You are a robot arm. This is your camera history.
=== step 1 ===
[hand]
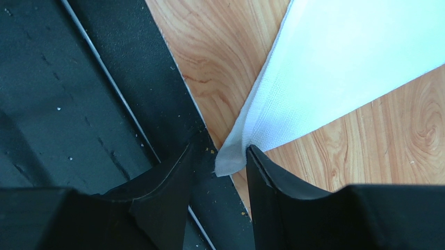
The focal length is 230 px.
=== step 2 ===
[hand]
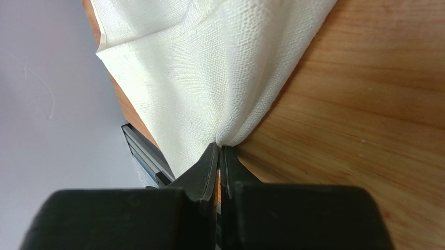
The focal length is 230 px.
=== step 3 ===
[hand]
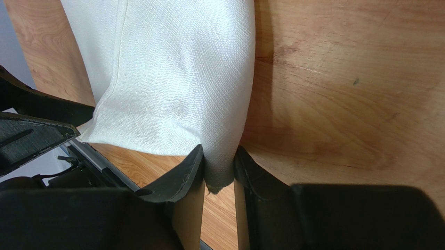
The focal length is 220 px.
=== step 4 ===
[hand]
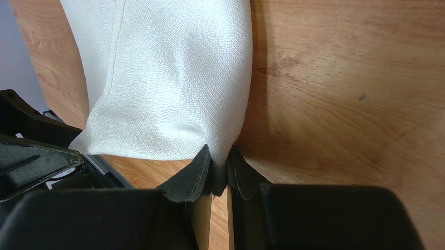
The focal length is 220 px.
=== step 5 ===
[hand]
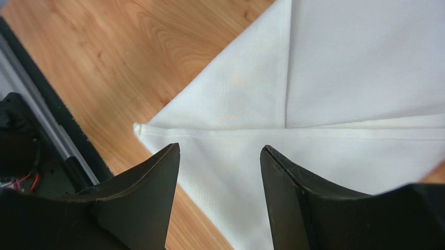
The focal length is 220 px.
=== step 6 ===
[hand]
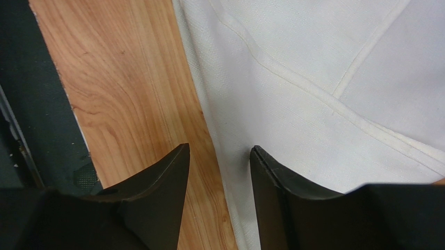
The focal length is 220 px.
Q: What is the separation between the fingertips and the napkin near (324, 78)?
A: approx. 11.3 centimeters
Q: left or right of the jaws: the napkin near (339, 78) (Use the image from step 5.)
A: right
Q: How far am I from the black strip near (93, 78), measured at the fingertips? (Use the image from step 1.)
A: approx. 8.4 centimeters
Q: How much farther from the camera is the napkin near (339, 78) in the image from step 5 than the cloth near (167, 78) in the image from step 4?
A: 6.4 centimeters
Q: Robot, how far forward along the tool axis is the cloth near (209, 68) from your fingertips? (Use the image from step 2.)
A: approx. 2.2 centimeters
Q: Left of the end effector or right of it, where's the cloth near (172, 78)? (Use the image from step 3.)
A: left
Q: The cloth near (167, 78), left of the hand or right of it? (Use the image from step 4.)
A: left
